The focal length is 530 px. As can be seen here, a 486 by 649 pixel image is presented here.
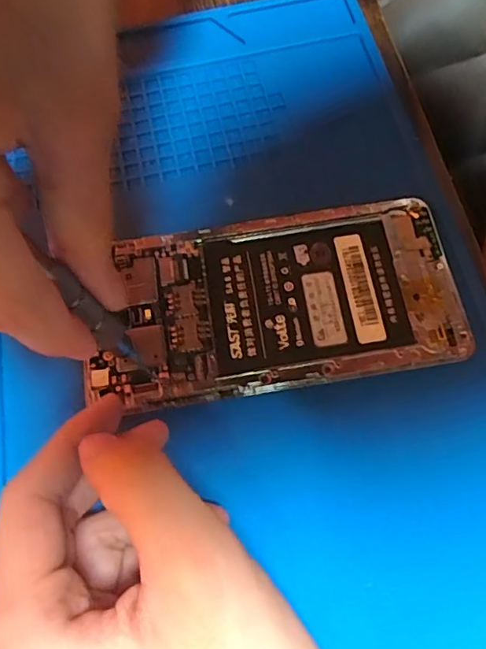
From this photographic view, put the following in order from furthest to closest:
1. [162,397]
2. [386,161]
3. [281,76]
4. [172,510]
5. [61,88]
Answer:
[281,76], [386,161], [162,397], [172,510], [61,88]

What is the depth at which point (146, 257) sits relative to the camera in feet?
0.693

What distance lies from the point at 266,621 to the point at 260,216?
5.85 inches

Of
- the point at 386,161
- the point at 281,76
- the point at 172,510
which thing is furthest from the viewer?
the point at 281,76

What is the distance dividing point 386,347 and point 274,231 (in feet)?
0.211

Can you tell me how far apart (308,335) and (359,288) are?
28mm

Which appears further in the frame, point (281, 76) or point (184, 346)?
point (281, 76)

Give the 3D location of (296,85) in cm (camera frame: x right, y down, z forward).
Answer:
(2.5, -11.3, 25.0)

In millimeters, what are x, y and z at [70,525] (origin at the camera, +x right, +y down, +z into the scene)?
(-52, 61, 162)

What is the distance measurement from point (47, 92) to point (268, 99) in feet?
0.539

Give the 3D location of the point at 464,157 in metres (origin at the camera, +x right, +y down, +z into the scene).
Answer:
(0.250, -0.188, 0.593)

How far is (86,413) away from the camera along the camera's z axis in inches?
6.50

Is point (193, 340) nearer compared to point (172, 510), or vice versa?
point (172, 510)

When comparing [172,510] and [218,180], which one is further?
[218,180]

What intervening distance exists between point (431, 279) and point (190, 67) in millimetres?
154

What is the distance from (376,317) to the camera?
0.652 feet

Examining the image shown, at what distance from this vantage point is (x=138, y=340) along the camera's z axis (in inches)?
7.70

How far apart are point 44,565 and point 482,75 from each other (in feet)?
1.895

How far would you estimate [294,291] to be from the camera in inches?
8.06

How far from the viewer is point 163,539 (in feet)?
0.400

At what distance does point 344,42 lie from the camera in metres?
0.258

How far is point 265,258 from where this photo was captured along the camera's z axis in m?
0.211

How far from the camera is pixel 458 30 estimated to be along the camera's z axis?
50.4cm
